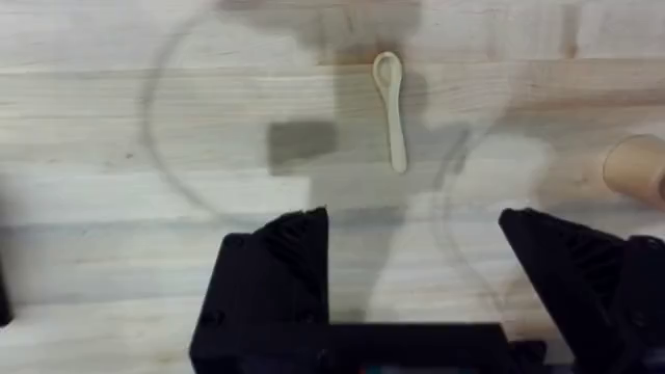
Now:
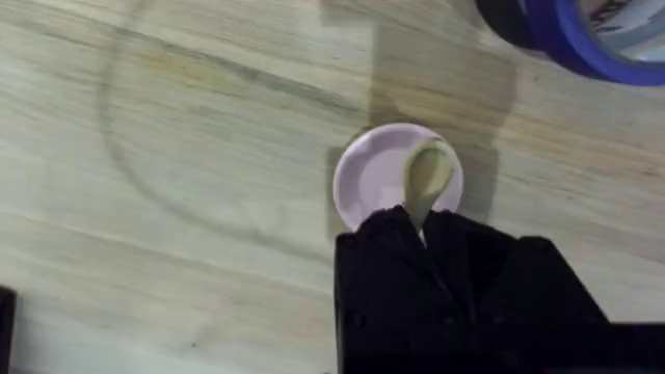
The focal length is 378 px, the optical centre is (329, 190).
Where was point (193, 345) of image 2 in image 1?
[128, 156]
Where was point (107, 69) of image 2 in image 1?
out of view
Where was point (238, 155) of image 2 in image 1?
out of view
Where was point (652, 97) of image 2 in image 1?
out of view
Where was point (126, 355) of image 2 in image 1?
[80, 185]
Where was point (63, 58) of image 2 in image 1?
out of view
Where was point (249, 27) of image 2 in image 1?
out of view
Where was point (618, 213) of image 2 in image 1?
out of view
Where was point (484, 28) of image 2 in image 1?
out of view
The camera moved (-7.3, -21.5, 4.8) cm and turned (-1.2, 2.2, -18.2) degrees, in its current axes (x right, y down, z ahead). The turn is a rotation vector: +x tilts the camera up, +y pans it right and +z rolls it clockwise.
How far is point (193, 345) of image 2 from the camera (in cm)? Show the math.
Same point in image 1: (128, 156)
Lens distortion: small
Corrected for the turn = (128, 156) rotated by (1.2, -2.2, 18.2) degrees = (131, 82)
Shift in y = 82 - 345 = -263 px
Pixels from centre = 82 - 190 = -108 px
Depth = (focal length * move down - pixels from centre * move ahead) / shift = (378 * (-21.5) - (-108) * 4.8) / (-263) = (-8127 - (-518.4)) / (-263) = -7608.6 / (-263) = 28.9 cm
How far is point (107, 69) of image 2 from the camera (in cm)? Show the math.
Same point in image 1: out of view, so can't triangulate
Depth by eye ~ 21.9 cm
